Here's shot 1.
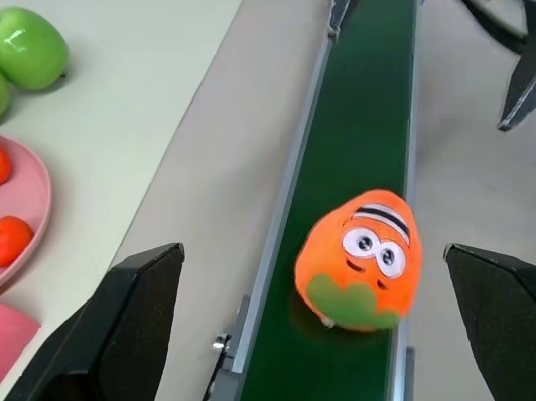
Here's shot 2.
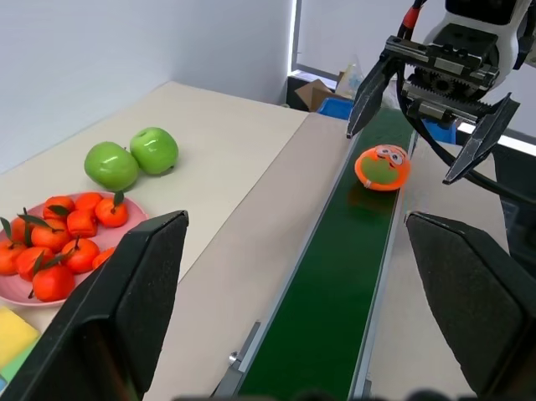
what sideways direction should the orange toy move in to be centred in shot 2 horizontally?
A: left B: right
A
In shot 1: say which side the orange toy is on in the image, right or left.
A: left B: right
B
